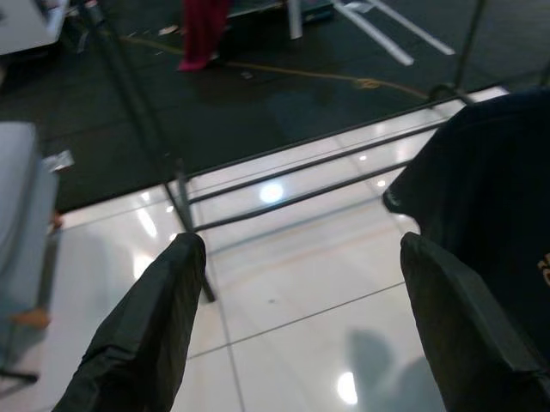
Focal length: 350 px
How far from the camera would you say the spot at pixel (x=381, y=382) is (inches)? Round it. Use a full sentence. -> The z-distance from the camera to the spot at pixel (x=381, y=382) is 30 in.
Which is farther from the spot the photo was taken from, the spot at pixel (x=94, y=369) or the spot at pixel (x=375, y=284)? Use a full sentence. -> Of the spot at pixel (x=94, y=369) and the spot at pixel (x=375, y=284), the camera is farther from the spot at pixel (x=375, y=284).
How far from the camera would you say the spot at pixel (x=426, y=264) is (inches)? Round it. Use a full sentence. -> The spot at pixel (x=426, y=264) lies at roughly 4 in from the camera.
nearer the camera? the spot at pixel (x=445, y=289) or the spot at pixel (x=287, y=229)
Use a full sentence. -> Depth-wise, of the spot at pixel (x=445, y=289) and the spot at pixel (x=287, y=229), the nearer is the spot at pixel (x=445, y=289).
